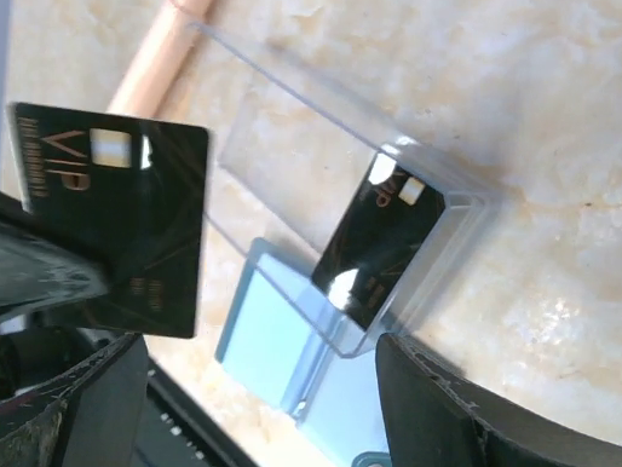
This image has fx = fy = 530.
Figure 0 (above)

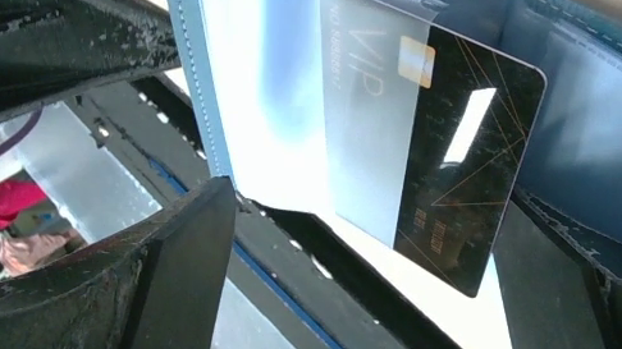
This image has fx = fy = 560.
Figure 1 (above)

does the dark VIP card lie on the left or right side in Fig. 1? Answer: right
